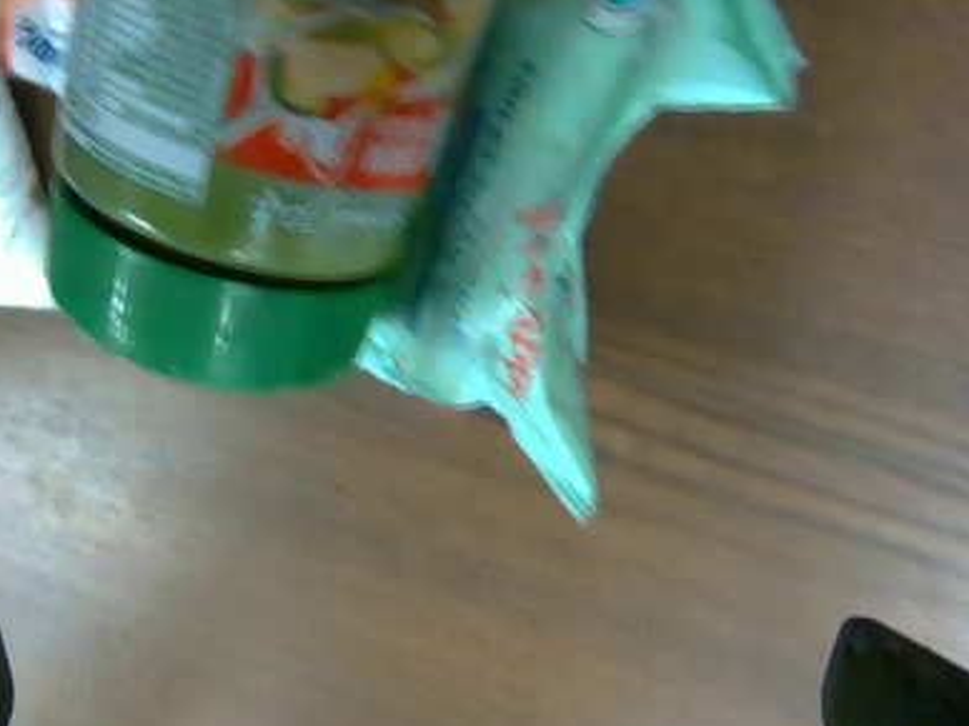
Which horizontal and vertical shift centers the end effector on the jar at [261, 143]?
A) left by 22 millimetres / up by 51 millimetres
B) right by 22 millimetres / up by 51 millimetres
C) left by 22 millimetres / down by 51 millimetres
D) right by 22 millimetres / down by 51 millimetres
A)

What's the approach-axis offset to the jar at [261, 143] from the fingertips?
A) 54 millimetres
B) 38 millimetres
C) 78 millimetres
A)

